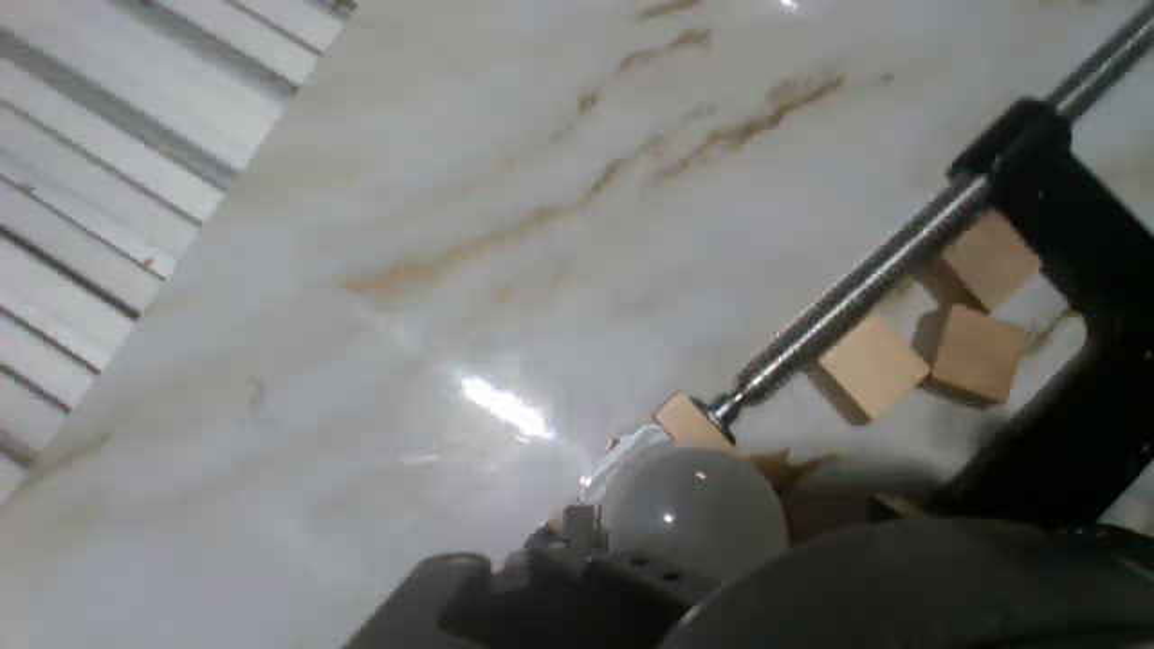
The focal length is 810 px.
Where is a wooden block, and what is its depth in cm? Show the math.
Pixel: (868, 372)
Edges: (831, 404), (904, 339)
Apparent span = √((904 − 831)² + (404 − 339)²) = 98 px
Actual span ≈ 3.8 cm
Depth = focal length × actual span / apparent span = 810 × 3.8 / 98 = 31.4 cm
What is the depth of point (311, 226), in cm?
34.9
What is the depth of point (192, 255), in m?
0.347
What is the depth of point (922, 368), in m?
0.318
